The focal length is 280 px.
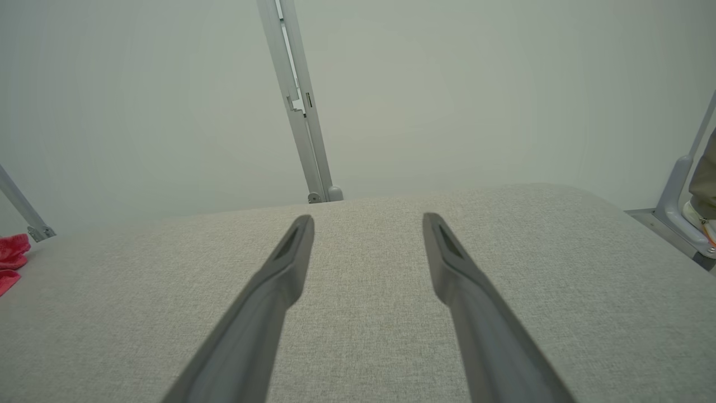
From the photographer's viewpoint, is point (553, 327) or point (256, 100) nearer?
point (553, 327)

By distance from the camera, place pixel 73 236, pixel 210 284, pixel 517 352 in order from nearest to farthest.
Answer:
pixel 517 352
pixel 210 284
pixel 73 236

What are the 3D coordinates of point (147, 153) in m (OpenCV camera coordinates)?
(-0.597, -0.133, 0.766)

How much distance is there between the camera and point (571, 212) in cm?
35.2

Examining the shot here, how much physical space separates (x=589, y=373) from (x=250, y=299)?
242mm

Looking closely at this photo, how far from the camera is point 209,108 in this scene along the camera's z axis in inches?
27.22

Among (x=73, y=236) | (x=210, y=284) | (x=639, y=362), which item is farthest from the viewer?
(x=73, y=236)

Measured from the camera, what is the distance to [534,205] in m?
0.374

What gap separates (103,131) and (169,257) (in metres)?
0.638

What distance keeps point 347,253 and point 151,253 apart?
0.293 metres

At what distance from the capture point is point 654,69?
579 mm

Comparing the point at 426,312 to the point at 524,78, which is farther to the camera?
the point at 524,78

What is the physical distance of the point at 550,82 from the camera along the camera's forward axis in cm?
61.5

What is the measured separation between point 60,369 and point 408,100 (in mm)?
705

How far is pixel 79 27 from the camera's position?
2.012 ft

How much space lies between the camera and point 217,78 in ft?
2.149

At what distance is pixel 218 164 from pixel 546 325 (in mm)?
795

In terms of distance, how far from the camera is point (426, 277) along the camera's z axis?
28.0 cm

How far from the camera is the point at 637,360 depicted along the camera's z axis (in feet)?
0.618

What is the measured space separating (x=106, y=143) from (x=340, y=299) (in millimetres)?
890

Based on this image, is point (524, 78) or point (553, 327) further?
point (524, 78)

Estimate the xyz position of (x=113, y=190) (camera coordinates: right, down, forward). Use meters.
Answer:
(-0.763, -0.031, 0.835)

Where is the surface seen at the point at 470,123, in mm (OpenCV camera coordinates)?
(274, -189, 675)
